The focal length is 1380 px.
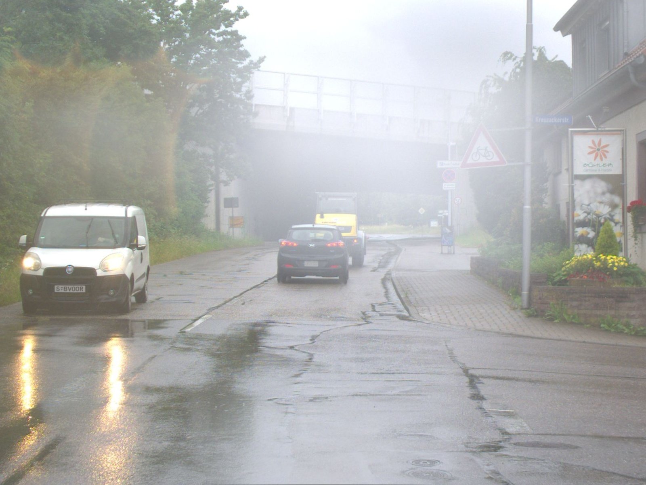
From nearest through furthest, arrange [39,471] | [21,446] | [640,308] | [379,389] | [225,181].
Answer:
[39,471], [21,446], [379,389], [640,308], [225,181]

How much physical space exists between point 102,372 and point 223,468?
13.6 metres

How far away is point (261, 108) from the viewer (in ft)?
256

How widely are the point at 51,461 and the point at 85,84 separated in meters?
38.7

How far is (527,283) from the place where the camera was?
2492 cm

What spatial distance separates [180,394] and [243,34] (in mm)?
67909

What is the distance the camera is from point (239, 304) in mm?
24168

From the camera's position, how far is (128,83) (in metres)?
53.3

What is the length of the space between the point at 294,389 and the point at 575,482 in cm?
442

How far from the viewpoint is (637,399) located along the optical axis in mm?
12825

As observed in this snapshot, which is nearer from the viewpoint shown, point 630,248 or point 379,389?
point 379,389

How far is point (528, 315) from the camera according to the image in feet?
74.4

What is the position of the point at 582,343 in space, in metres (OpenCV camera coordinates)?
(3.55, 1.37, 18.95)

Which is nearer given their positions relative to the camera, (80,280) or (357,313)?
(80,280)

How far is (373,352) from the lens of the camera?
51.8 feet

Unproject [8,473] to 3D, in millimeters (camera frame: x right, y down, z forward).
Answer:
(-1854, 1347, 8143)

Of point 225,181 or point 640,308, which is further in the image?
point 225,181

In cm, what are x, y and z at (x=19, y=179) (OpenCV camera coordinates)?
(-680, -141, 3099)

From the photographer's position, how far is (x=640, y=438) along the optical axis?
1036 cm

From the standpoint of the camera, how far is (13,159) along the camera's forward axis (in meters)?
31.4

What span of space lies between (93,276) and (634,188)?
9504 mm

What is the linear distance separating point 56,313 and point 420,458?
43.3ft

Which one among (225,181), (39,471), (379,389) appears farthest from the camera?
(225,181)
